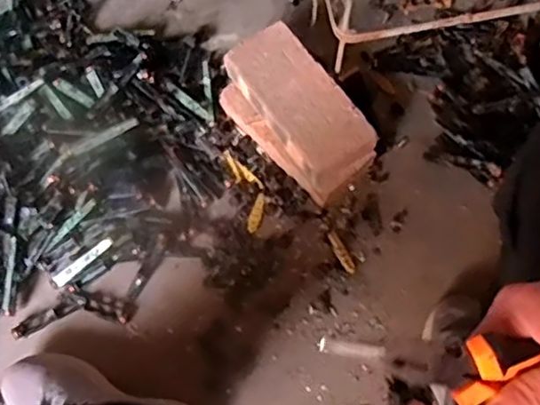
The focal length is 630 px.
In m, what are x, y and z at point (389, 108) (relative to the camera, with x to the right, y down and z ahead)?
(0.172, -0.135, 0.920)

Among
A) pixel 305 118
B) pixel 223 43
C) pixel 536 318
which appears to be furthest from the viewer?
pixel 223 43

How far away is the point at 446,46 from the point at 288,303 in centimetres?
44.4

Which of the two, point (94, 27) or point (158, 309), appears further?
point (94, 27)

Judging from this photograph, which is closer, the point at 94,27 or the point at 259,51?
the point at 259,51

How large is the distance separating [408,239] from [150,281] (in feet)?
1.155

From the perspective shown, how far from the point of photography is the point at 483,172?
0.871m

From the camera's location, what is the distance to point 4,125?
850 mm

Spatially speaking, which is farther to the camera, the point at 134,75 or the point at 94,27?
the point at 94,27

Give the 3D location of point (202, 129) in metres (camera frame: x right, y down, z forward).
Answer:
(-0.096, -0.105, 0.900)

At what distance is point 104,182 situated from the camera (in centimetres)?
84.1

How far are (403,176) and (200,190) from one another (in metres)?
0.283

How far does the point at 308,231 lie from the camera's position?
0.863 meters

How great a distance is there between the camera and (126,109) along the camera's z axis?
868mm

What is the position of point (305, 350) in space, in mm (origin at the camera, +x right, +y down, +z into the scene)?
(46, 190, 812)

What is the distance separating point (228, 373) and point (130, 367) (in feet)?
0.419

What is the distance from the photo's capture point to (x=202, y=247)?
845 millimetres

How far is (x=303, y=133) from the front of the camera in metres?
0.803

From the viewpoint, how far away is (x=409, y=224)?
0.871 meters

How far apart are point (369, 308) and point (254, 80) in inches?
13.20

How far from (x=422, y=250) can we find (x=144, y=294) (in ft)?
1.241

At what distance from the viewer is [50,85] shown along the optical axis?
873 mm

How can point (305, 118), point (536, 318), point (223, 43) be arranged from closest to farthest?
1. point (536, 318)
2. point (305, 118)
3. point (223, 43)
